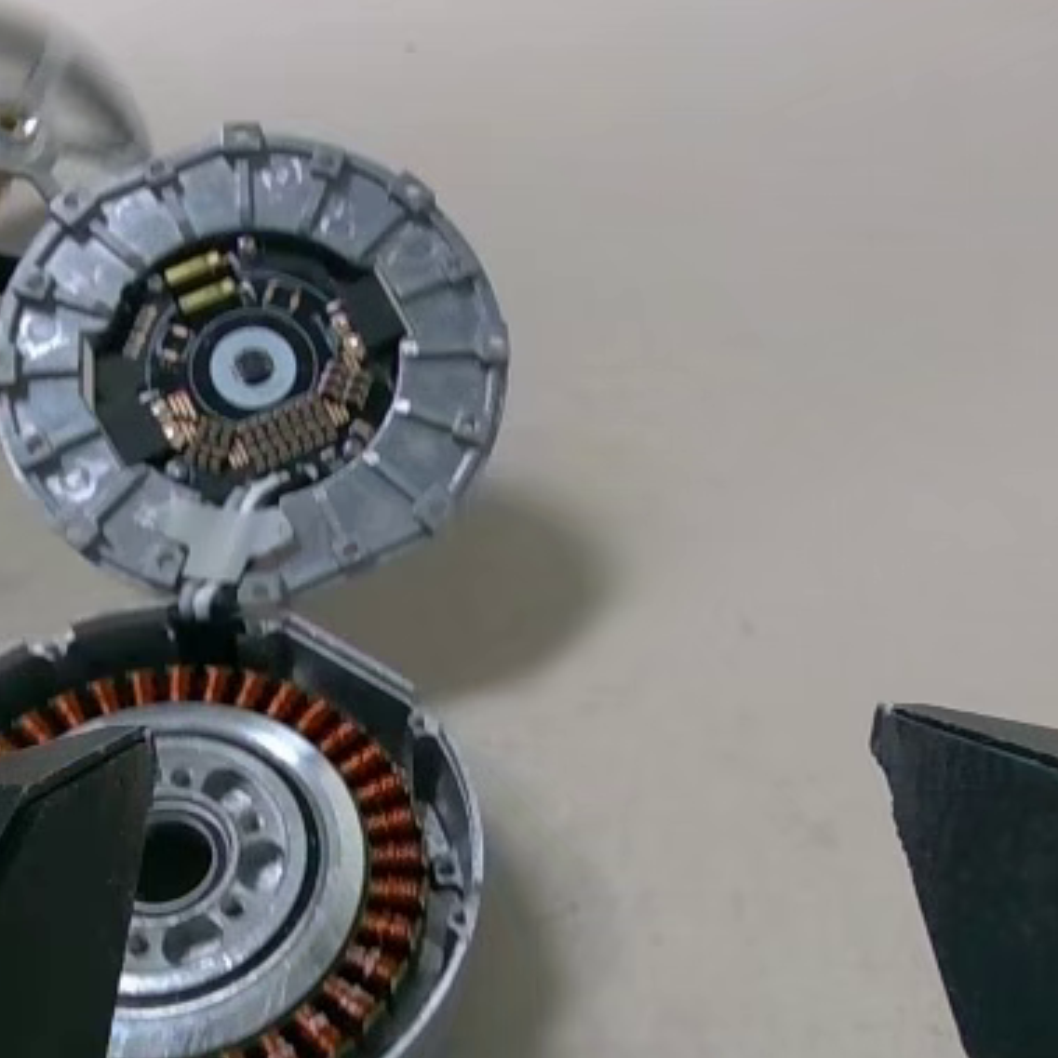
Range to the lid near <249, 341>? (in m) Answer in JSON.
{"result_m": 0.198}
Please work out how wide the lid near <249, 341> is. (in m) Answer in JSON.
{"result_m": 0.091}
